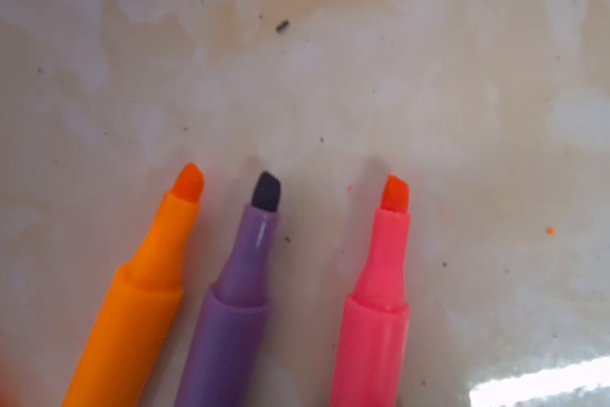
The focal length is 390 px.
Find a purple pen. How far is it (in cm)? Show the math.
Location: (227, 338)
Opposite edges: (185, 365), (248, 383)
Span in the image = sqrt((248 - 185)^2 + (383 - 365)^2) = 66 px
Physical span: about 1.4 cm
Depth = focal length * physical span / span in the image = 390 * 1.4 / 66 = 8.3 cm
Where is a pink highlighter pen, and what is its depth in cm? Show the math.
Location: (377, 311)
Opposite edges: (335, 367), (399, 377)
Span in the image = sqrt((399 - 335)^2 + (377 - 367)^2) = 65 px
Physical span: about 1.4 cm
Depth = focal length * physical span / span in the image = 390 * 1.4 / 65 = 8.4 cm
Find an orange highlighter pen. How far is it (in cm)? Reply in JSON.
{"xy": [146, 289], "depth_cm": 8.4}
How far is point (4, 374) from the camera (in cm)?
9.7
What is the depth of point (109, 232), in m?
0.094
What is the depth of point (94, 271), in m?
0.095
